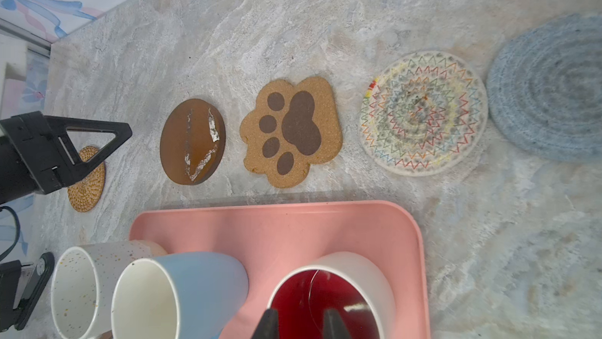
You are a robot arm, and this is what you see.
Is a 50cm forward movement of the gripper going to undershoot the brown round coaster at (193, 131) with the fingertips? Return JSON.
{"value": false}
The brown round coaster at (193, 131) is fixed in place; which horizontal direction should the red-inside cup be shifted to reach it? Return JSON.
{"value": "left"}
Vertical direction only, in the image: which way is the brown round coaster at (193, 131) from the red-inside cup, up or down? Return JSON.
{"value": "up"}
